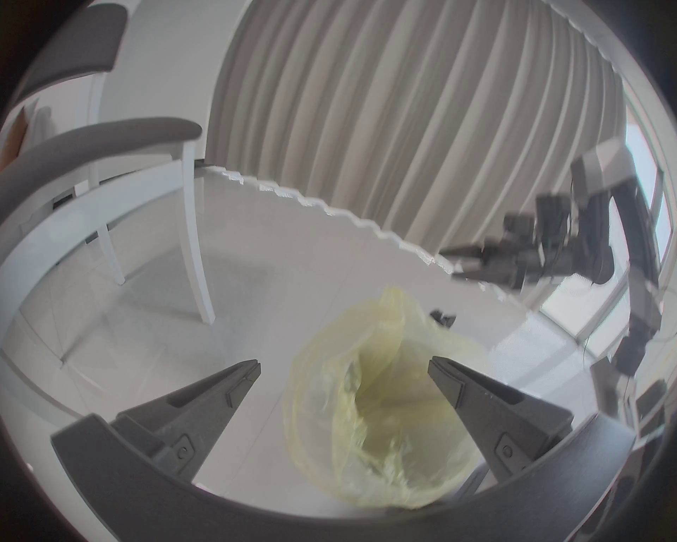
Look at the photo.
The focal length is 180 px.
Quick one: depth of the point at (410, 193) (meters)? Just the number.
1.126

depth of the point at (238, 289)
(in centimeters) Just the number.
53.4

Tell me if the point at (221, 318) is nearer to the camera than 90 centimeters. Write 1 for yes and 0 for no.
1

